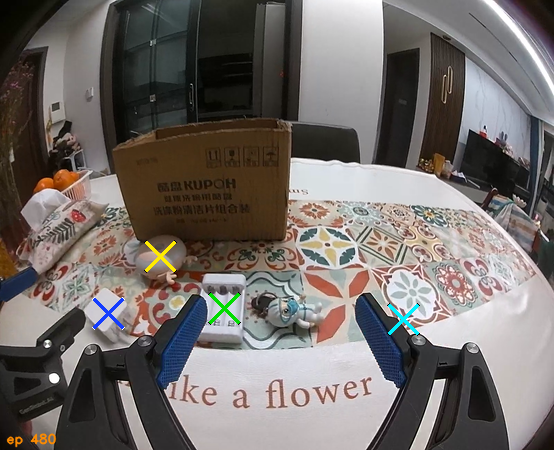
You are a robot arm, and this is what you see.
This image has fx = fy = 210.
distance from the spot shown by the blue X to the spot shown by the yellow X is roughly 9.3 centimeters
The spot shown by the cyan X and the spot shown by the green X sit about 19.0 centimeters from each other.
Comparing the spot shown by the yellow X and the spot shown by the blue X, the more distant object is the spot shown by the yellow X.
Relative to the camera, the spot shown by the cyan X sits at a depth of 19.2 centimeters.
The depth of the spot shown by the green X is 19.6 centimeters.
